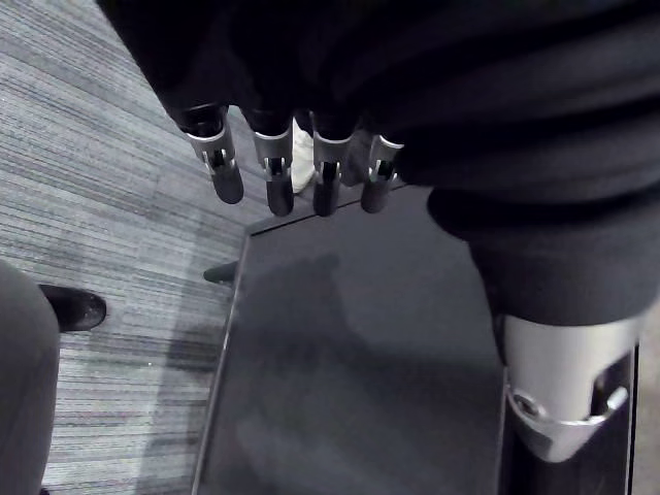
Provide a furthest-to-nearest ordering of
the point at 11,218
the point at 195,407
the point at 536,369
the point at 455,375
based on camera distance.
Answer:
the point at 195,407, the point at 11,218, the point at 455,375, the point at 536,369

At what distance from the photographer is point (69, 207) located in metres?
0.486

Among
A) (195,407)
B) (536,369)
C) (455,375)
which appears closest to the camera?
(536,369)

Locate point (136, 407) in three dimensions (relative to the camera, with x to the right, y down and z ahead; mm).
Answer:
(-345, 258, 529)

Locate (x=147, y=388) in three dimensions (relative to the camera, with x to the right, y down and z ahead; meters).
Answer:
(-0.332, 0.228, 0.539)

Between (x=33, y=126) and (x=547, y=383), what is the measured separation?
2.251 feet

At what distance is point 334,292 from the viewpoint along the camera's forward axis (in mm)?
261

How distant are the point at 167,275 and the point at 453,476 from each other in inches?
21.94

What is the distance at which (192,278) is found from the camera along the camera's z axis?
1.937 ft

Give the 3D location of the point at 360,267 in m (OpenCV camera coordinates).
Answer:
(0.017, 0.008, 0.244)

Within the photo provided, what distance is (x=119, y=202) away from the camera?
526 millimetres

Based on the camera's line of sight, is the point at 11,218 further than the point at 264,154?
Yes

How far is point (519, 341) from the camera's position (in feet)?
0.247

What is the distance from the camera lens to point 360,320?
0.231m

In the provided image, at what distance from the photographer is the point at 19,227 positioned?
449 mm

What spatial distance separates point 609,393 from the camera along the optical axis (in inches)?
3.49

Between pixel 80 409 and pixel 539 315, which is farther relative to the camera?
pixel 80 409

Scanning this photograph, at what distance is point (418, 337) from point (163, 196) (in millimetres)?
550

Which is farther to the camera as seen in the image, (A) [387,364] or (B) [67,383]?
(B) [67,383]

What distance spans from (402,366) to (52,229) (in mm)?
565

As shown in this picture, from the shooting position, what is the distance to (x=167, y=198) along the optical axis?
571 mm

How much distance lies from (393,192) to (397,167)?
0.549ft

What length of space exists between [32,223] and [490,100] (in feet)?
2.077
